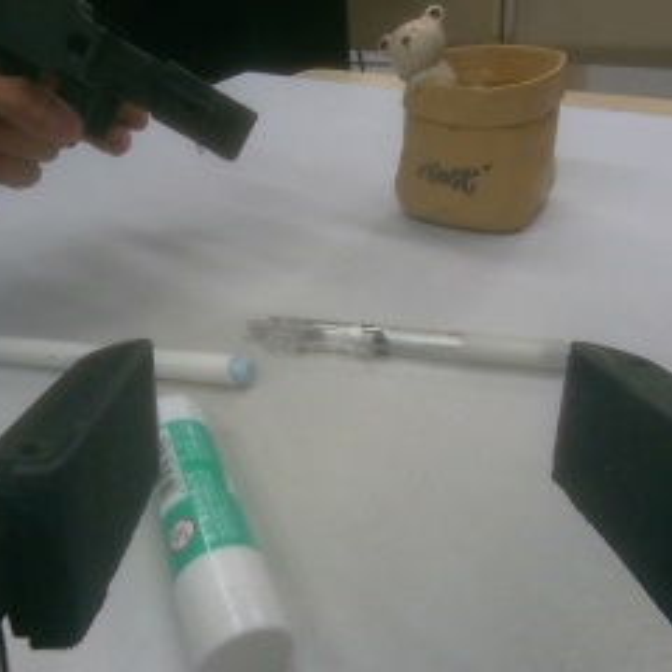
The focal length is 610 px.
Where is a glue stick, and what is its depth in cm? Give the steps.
Pixel: (225, 597)
Endpoints: (169, 552), (246, 526)
Size in pixels = √((246 − 169)² + (552 − 526)²) = 81 px
Actual size ≈ 2.2 cm
Depth = focal length × actual size / size in pixels = 610 × 2.2 / 81 = 16.6 cm
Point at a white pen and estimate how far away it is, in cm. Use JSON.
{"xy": [189, 368], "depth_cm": 25.6}
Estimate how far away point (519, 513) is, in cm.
18.8
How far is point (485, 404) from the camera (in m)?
0.227
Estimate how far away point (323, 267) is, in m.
0.323
